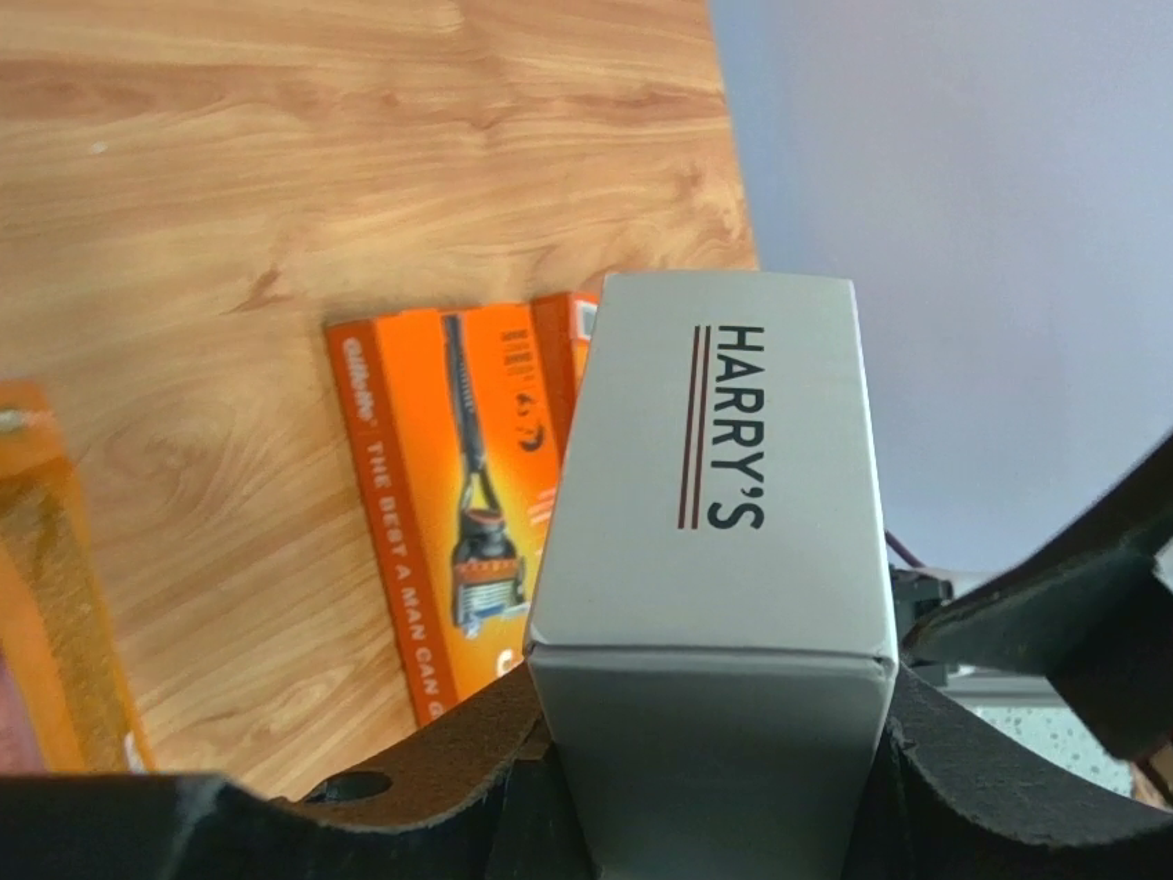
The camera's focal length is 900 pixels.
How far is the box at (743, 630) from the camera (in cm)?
8.1
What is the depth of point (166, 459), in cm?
26.1
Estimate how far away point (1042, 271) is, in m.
0.742
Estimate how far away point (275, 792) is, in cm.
28.8
